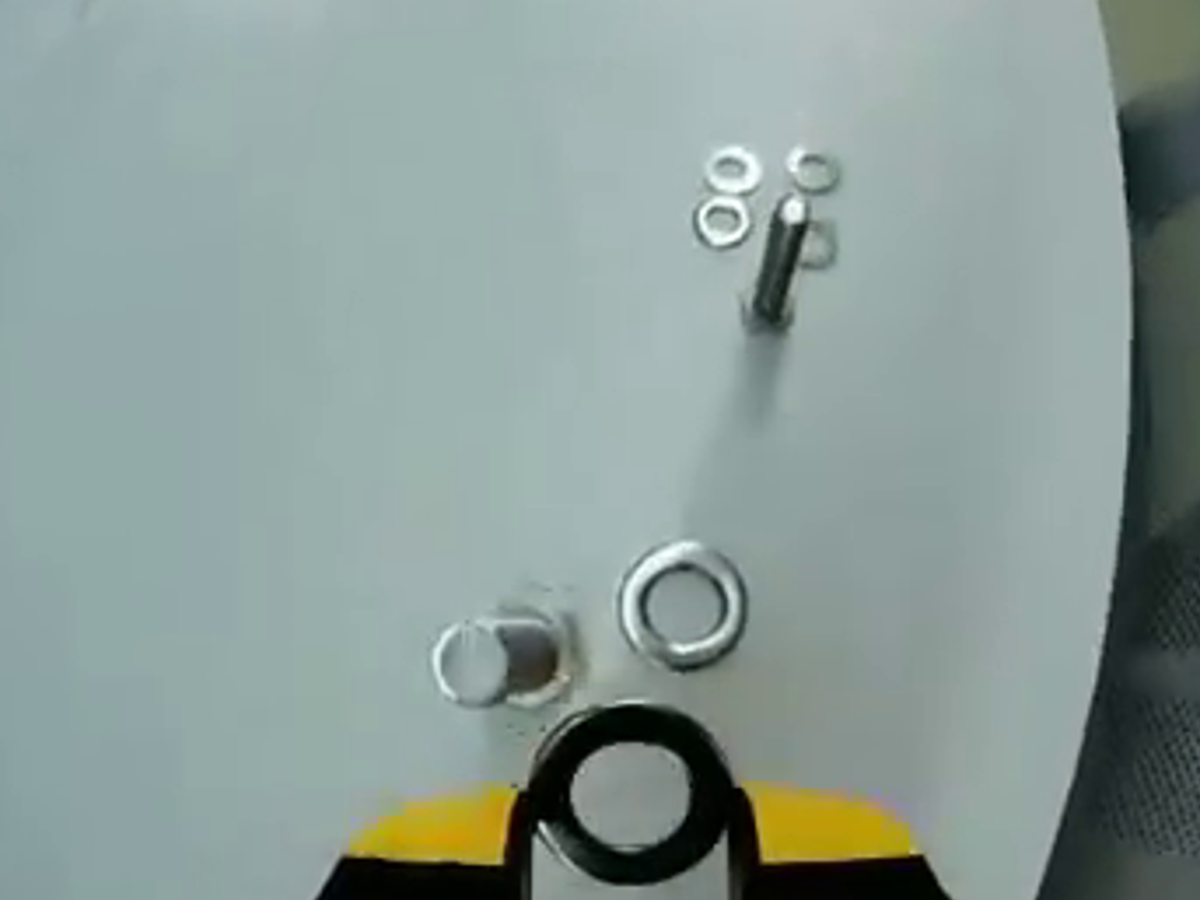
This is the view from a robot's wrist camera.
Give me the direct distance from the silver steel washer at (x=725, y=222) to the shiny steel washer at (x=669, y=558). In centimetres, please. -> 11.2
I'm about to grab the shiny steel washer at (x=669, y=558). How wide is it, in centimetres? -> 3.6
